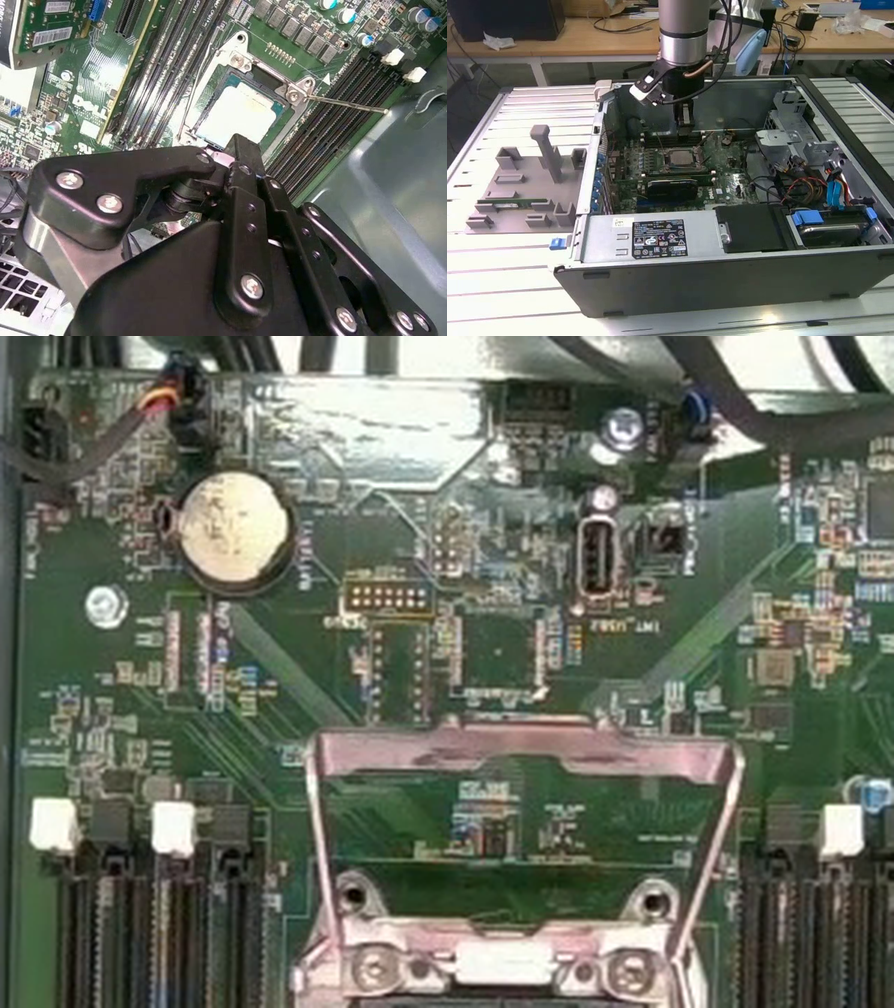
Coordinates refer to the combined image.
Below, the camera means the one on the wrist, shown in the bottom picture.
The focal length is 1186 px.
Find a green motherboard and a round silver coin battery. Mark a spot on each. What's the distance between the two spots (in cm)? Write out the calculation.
Green motherboard: at (517, 615), depth ≈ 22.1 cm
Round silver coin battery: at (233, 534), depth ≈ 21.3 cm
Offset in the image plane ≈ 5.3 cm
Depth offset = 22.1 − 21.3 = 0.8 cm
Distance = √(offset in the image plane² + depth offset²) = √(5.3² + 0.8²) = 5.4 cm
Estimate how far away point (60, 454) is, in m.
0.215
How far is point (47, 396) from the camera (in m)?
0.218
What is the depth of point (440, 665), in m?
0.221
